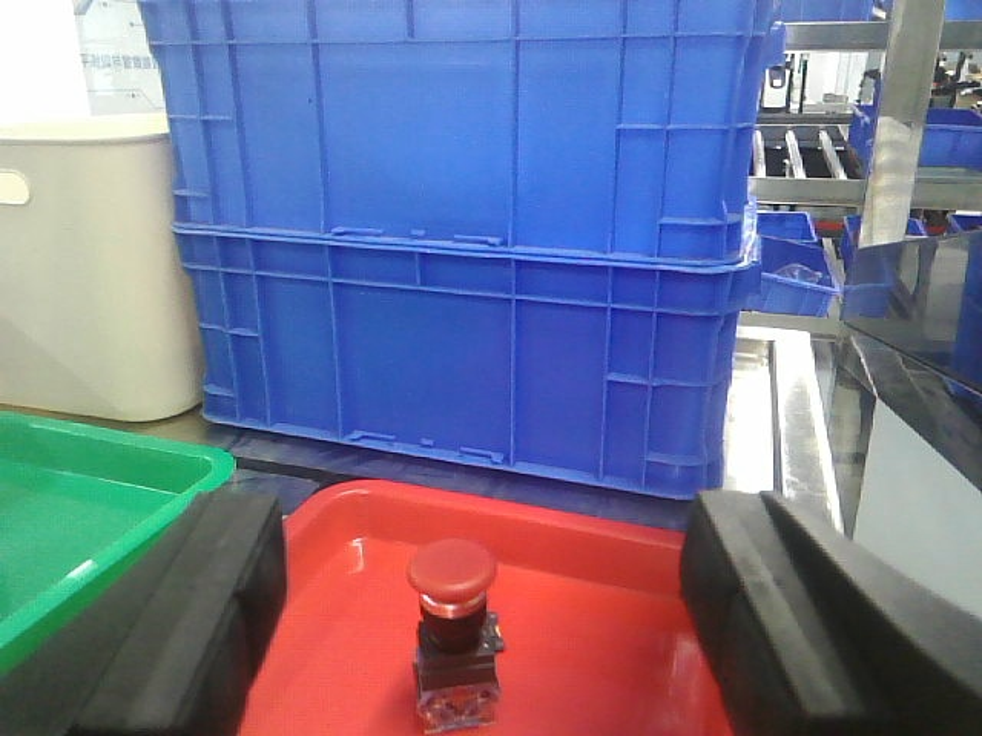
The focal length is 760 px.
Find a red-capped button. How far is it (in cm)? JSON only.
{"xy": [451, 571], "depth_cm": 31.6}
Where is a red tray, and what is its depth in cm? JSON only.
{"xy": [602, 658], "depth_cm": 37.2}
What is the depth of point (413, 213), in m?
0.51
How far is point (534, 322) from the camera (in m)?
0.50
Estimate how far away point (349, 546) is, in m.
0.46
